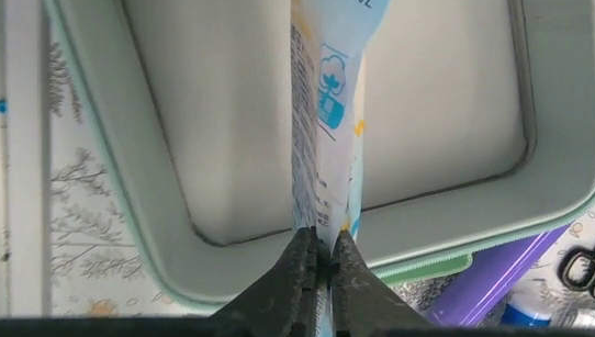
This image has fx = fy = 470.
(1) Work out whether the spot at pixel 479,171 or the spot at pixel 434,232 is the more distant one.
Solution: The spot at pixel 479,171.
